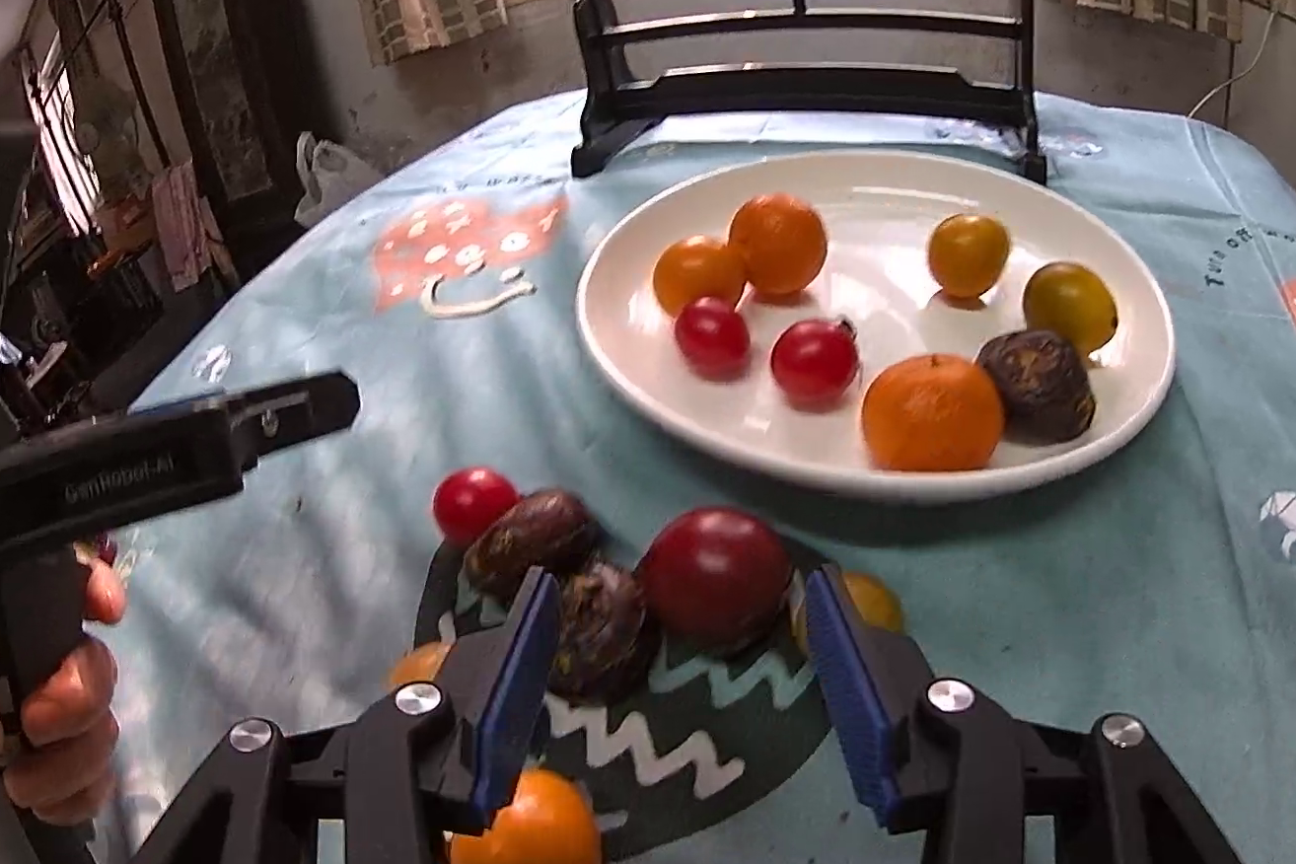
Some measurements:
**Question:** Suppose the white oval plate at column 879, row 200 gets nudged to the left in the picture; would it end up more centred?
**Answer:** Yes.

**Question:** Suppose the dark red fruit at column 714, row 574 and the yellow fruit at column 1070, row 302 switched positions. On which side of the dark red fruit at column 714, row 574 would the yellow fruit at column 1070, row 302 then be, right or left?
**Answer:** Left.

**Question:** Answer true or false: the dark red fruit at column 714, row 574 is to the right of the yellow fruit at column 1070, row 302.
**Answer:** False.

